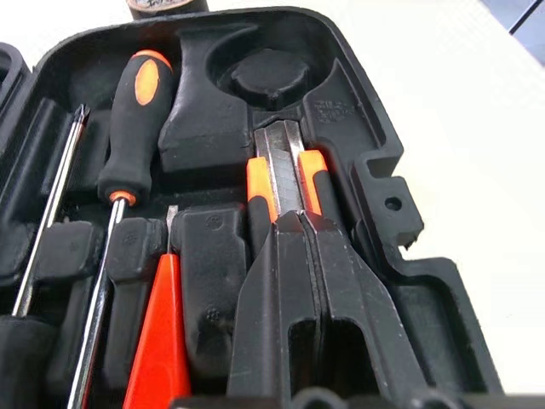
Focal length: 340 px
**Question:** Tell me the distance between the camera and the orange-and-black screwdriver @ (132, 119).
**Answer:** 0.133 m

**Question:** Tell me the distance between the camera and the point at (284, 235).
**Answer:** 0.087 m

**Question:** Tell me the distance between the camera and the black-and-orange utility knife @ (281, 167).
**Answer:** 0.122 m

